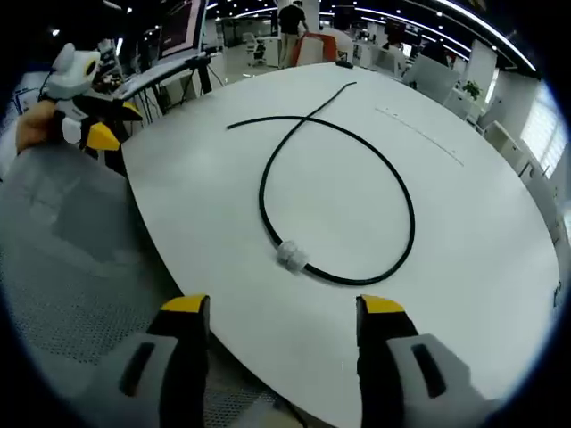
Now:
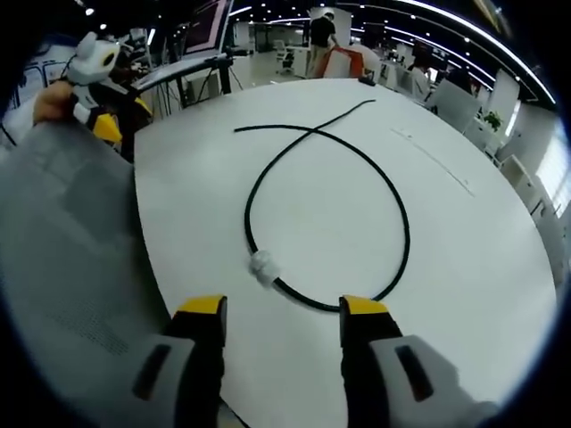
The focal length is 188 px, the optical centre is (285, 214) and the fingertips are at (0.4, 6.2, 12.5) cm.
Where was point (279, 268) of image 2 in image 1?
[307, 255]
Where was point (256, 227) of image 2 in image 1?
[274, 220]
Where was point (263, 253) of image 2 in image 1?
[289, 243]
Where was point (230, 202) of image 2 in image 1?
[241, 199]
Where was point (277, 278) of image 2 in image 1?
[307, 264]
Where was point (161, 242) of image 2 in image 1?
[173, 250]
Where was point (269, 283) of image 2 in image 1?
[299, 269]
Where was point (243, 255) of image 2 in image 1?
[266, 248]
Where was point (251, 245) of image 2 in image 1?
[273, 238]
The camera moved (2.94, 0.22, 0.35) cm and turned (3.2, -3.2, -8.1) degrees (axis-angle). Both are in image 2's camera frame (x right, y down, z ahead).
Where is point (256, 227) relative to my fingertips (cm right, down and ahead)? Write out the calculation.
In image 1: (274, 220)
Lens distortion: small
Corrected for the turn = (274, 220) rotated by (-3.2, 3.2, 8.1) degrees = (283, 230)
Shift in x = 283 - 256 = 27 px
Pixels from centre = 283 - 285 = -2 px
Depth = (focal length * move right - pixels from centre * move ahead) / shift = (188 * 2.94 - (-2) * 0.35) / 27 = (552.72 - (-0.7)) / 27 = 553.42 / 27 = 20.5 cm
Right of the camera = (x - centre x) * depth / focal length = (256 - 285) * 20.5 / 188 = -3.2 cm
Down from the camera = (y - centre y) * depth / focal length = (227 - 214) * 20.5 / 188 = 1.4 cm
From the fingertips = (right, down, depth) - fingertips = (-3.2, 1.4, 20.5) - (0.4, 6.2, 12.5) = (-3.6, -4.8, 8.0) cm
Between the fingers? no
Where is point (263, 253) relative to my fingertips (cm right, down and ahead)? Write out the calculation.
In image 1: (289, 243)
Lens distortion: small
Corrected for the turn = (289, 243) rotated by (-3.2, 3.2, 8.1) degrees = (295, 255)
Shift in x = 295 - 263 = 32 px
Pixels from centre = 295 - 285 = 10 px
Depth = (focal length * move right - pixels from centre * move ahead) / shift = (188 * 2.94 - 10 * 0.35) / 32 = (552.72 - 3.5) / 32 = 549.22 / 32 = 17.2 cm
Right of the camera = (x - centre x) * depth / focal length = (263 - 285) * 17.2 / 188 = -2.0 cm
Down from the camera = (y - centre y) * depth / focal length = (253 - 214) * 17.2 / 188 = 3.6 cm
From the fingertips = (right, down, depth) - fingertips = (-2.0, 3.6, 17.2) - (0.4, 6.2, 12.5) = (-2.4, -2.6, 4.7) cm
Between the fingers? no
